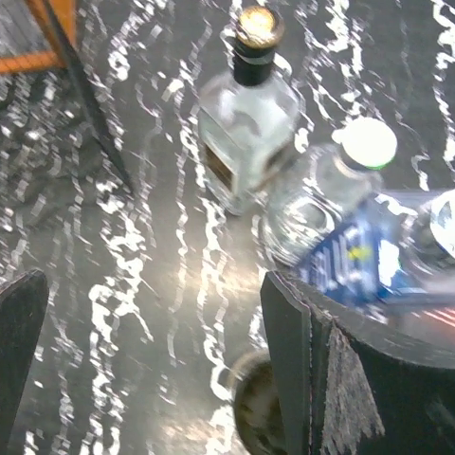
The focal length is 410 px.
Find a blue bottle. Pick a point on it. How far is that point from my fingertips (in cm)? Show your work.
Where the fingertips would meet: pixel (154, 280), depth ≈ 14.9 cm
Blue bottle: pixel (397, 260), depth ≈ 20.1 cm
Forward = object depth - fingertip depth = 20.1 - 14.9 = 5.2 cm
Right of the fingertips ≈ 11.7 cm
Down from the fingertips ≈ -0.4 cm
Total distance = sqrt(forward^2 + right^2 + down^2) = sqrt(5.2^2 + 11.7^2 + (-0.4)^2) = 12.8 cm
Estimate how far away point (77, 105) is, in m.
0.561
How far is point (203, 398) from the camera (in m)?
0.455
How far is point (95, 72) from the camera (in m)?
0.571
